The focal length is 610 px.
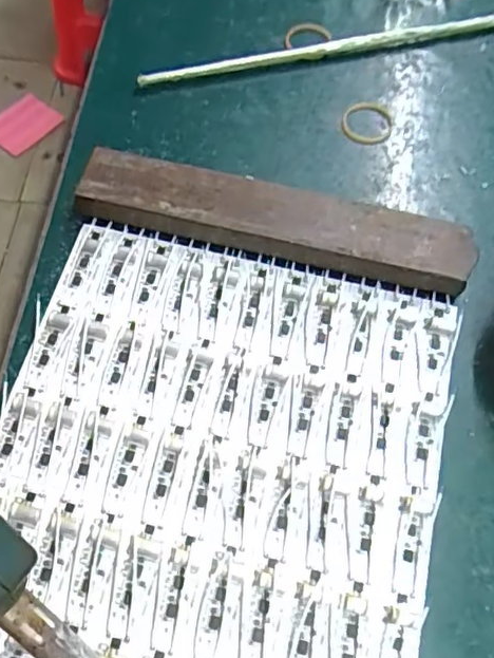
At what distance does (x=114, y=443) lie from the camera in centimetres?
26.6

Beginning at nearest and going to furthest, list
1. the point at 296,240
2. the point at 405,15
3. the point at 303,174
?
the point at 296,240 → the point at 303,174 → the point at 405,15

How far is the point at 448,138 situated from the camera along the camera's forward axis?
362mm

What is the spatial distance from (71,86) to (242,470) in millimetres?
1281

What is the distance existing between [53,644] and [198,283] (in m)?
0.187

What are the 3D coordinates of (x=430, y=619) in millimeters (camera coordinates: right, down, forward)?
(74, 118, 241)

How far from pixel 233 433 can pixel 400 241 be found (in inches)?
4.95

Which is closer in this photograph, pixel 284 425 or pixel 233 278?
pixel 284 425

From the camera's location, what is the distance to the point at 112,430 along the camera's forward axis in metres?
0.268

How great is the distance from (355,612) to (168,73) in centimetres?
30.9

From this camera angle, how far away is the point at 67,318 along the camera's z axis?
0.295m

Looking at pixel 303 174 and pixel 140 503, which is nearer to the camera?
pixel 140 503

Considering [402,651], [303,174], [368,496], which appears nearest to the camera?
[402,651]

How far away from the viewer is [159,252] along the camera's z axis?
317mm

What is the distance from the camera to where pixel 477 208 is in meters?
0.342

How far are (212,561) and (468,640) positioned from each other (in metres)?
0.107

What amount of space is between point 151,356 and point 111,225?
0.262 ft

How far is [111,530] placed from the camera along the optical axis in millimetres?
247

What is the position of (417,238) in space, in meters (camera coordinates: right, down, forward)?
(0.083, -0.043, 0.310)

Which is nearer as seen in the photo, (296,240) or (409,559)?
(409,559)

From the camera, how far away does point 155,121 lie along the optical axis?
0.361 metres

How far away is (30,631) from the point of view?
0.539 ft

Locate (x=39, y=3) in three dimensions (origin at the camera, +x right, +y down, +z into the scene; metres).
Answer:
(-0.455, -0.703, 1.366)
